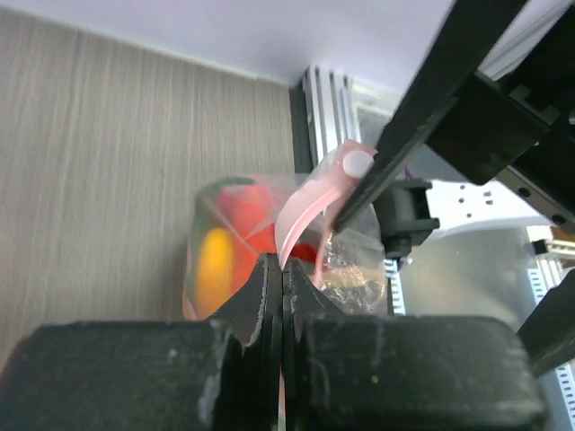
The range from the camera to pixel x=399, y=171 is 6 inches.
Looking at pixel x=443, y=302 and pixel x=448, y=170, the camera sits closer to pixel x=443, y=302.
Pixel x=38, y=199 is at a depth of 14 inches.
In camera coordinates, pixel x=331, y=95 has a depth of 24 inches.
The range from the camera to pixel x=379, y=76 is 25 inches.
